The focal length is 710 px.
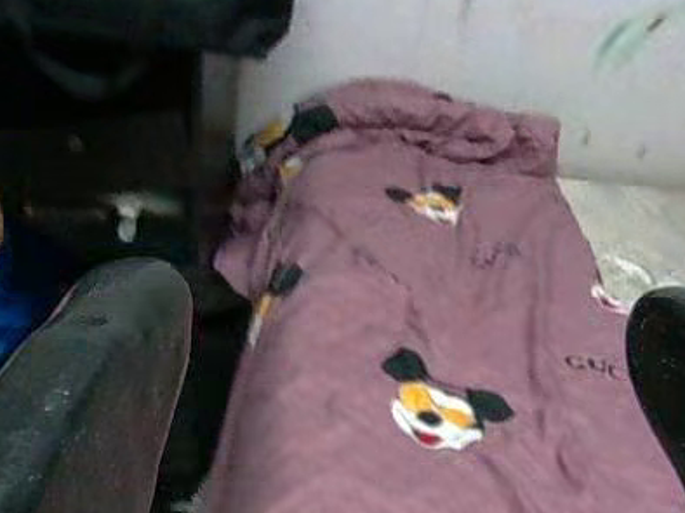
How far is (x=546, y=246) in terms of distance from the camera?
100.2 centimetres

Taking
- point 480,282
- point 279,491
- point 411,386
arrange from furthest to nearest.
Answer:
1. point 480,282
2. point 411,386
3. point 279,491

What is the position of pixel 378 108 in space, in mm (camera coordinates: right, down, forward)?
(62, -258, 1239)

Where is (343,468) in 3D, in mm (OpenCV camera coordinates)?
(0, 184, 611)

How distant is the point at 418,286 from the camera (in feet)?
2.884

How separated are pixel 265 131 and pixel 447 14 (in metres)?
0.385

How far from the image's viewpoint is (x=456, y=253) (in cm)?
96.6

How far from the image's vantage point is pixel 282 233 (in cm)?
105.0

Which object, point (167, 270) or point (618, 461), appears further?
point (618, 461)

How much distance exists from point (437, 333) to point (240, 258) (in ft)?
1.522

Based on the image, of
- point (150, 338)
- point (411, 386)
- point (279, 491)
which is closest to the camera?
point (150, 338)

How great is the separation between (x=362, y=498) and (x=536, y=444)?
0.184 metres

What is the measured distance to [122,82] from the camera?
871mm

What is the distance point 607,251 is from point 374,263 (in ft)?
1.358

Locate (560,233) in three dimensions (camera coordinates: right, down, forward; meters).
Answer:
(0.326, -0.034, 1.047)

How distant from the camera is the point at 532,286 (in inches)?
35.61

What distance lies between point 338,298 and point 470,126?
545mm

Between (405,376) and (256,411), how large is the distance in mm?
157

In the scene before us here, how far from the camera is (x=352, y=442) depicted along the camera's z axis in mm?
641

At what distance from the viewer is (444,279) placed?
0.902m

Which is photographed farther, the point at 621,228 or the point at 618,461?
the point at 621,228

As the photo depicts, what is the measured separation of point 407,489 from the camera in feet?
1.957

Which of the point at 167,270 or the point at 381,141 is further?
the point at 381,141
